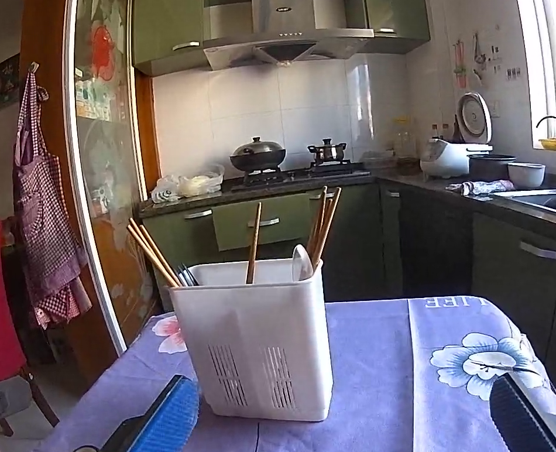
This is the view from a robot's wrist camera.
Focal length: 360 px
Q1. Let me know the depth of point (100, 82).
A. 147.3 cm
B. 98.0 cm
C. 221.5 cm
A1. A. 147.3 cm

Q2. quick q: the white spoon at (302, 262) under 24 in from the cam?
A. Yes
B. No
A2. A. Yes

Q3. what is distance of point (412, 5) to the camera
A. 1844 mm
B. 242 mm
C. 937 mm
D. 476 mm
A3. A. 1844 mm

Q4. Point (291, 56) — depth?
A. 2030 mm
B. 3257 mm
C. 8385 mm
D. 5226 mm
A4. A. 2030 mm

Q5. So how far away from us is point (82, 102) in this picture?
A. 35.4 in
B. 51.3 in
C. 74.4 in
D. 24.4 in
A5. B. 51.3 in

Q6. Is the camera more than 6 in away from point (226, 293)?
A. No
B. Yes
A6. B. Yes

